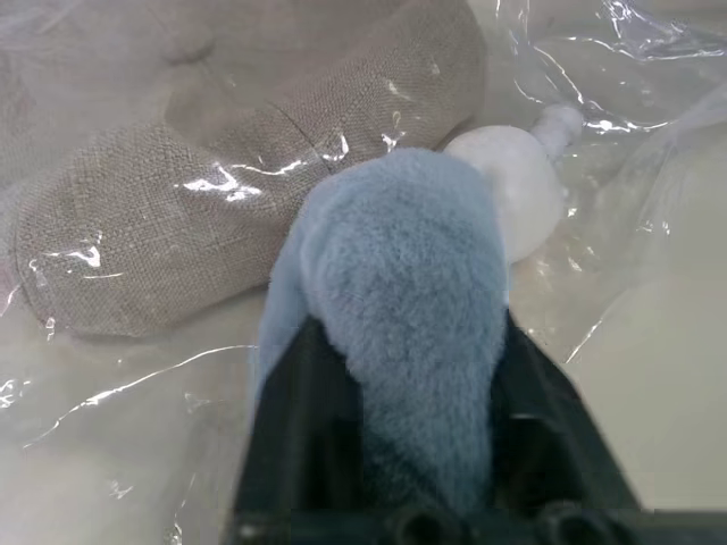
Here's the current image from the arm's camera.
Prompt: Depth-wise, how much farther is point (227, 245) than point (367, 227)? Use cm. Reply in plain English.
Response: Around 4.2cm deeper.

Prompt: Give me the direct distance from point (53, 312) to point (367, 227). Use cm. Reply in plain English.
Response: About 8.4cm.

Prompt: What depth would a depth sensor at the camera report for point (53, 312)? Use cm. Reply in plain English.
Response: Estimated at 10.5cm.

